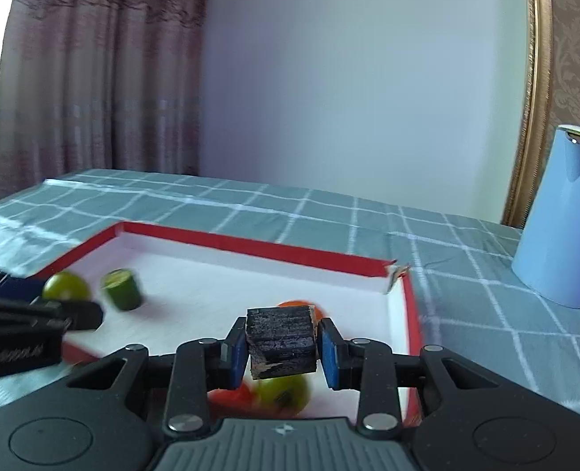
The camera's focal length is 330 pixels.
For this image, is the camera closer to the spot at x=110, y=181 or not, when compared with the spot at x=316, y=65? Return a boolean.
True
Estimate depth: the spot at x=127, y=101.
0.974 metres.
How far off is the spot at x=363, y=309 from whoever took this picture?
0.298 metres.
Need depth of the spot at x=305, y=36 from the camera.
1.044 metres.
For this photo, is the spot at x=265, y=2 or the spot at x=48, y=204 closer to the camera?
The spot at x=48, y=204.
